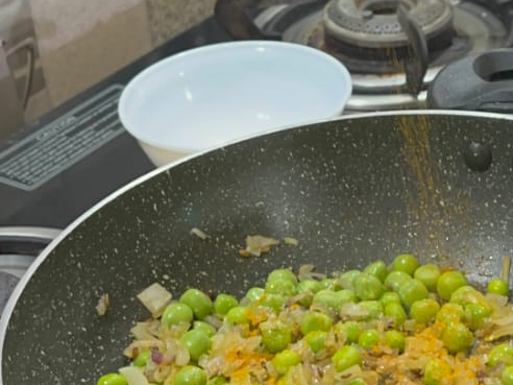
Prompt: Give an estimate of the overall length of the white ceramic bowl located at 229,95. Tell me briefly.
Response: At its longest, the white ceramic bowl located at 229,95 measures roughly 11.3 cm.

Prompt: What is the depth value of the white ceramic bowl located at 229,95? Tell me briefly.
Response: The white ceramic bowl located at 229,95 is at a depth of 90.1 cm.

